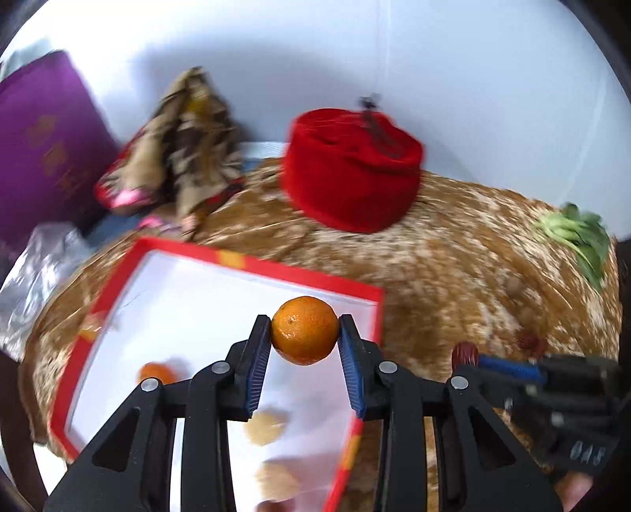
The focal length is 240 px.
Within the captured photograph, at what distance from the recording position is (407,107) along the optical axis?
267 millimetres

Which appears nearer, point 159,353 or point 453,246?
point 159,353

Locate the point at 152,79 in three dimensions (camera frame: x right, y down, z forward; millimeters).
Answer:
(-286, -336, 292)

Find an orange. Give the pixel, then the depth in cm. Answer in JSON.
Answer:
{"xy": [304, 330], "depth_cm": 10.3}

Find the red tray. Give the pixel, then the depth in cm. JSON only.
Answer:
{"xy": [276, 272], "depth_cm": 21.2}

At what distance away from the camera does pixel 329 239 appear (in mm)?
259

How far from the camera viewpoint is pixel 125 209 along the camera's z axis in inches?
11.50

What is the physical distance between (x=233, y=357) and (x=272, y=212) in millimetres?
215

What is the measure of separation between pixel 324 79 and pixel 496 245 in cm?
31.3

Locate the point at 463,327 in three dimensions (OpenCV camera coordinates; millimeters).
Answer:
(150, 65, 190)

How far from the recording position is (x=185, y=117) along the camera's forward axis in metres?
0.219

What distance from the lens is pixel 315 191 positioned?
9.44 inches

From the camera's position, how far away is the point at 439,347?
0.603 feet

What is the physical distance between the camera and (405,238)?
252mm

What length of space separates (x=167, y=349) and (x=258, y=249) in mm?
134

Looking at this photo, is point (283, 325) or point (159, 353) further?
point (159, 353)

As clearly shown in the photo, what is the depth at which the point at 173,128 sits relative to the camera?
214 millimetres

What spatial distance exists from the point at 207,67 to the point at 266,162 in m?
0.200
